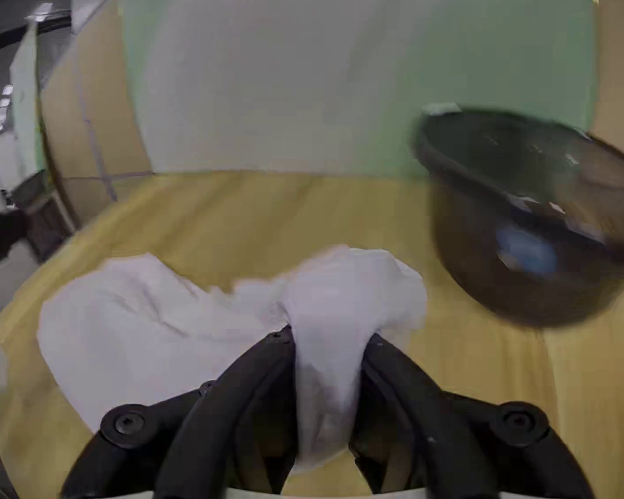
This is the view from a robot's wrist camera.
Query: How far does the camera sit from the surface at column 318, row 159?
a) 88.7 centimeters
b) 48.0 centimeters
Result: b
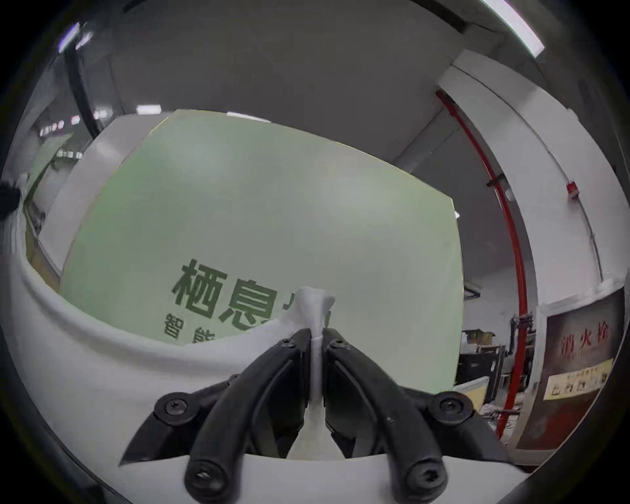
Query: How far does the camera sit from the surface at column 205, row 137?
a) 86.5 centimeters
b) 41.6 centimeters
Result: b
